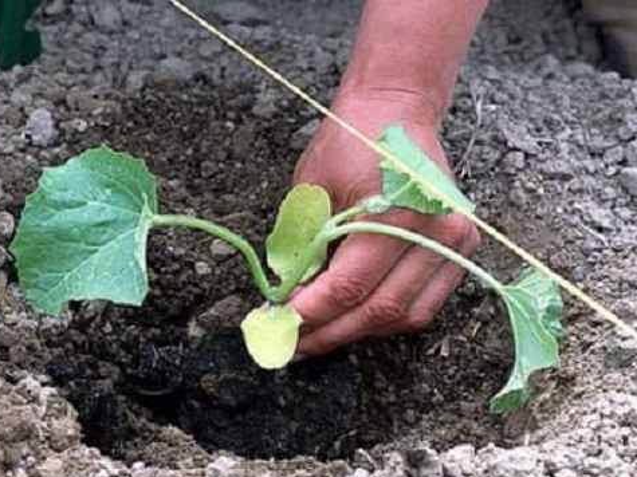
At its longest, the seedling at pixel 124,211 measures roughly twenty-four centimetres.
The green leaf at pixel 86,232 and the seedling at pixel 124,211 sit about two centimetres from each other.
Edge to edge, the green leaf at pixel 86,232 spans eight centimetres.
